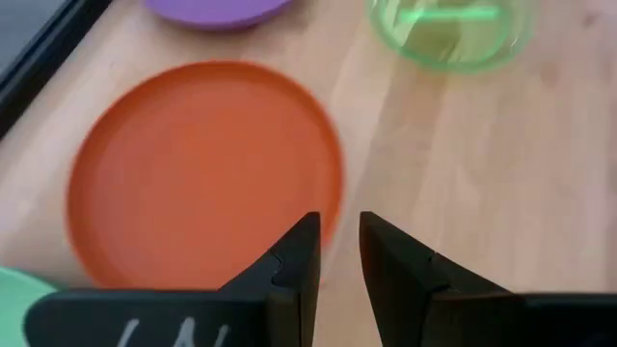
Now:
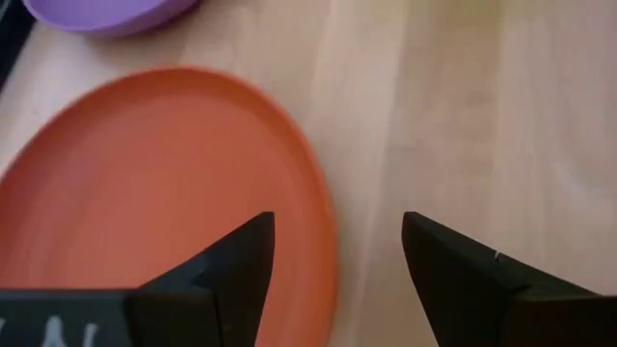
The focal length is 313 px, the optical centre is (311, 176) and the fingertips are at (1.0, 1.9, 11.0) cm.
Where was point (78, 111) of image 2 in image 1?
[167, 77]
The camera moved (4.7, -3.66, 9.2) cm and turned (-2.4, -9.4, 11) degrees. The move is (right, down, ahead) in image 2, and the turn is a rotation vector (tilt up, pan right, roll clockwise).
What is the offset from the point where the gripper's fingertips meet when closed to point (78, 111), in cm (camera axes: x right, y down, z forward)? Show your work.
Same point in image 1: (167, 77)
Lens distortion: small
Without the rotation = (167, 77) rotated by (2.4, 9.4, -11) degrees = (208, 92)
Parallax in x = 208 - 78 = 130 px
Pixels from centre = 208 - 311 = -103 px
Depth = (focal length * move right - pixels from centre * move ahead) / parallax = (313 * 4.7 - (-103) * 9.2) / 130 = (1471.1 - (-947.6)) / 130 = 2418.7 / 130 = 18.6 cm
Right of the camera ~ -14.0 cm
Down from the camera ~ -3.9 cm
From the fingertips = (right, down, depth) - fingertips = (-14.0, -3.9, 18.6) - (1.0, 1.9, 11.0) = (-15.0, -5.8, 7.6) cm
Would the fingertips close on that exact spot? no
